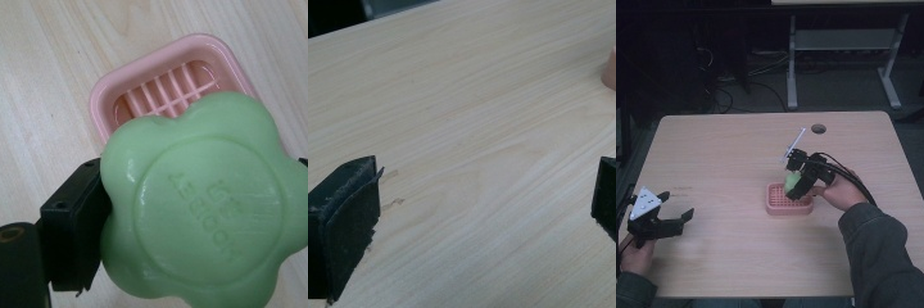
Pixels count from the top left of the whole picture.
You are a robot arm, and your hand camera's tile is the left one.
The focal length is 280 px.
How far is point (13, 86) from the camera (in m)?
0.178
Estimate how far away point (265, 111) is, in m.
0.075
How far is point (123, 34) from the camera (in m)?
0.180
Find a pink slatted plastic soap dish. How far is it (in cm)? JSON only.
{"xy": [162, 87], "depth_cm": 15.7}
